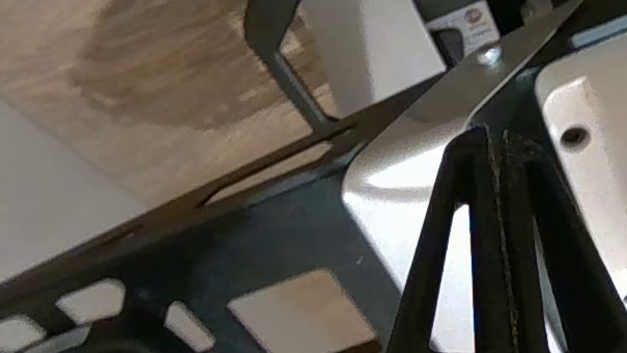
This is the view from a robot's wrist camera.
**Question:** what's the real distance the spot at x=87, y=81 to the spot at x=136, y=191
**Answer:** 9.0 inches

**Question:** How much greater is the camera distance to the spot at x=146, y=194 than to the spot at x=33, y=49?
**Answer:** 7.7 inches

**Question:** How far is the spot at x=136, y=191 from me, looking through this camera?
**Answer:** 47.3 inches

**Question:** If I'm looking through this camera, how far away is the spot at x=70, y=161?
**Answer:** 45.1 inches

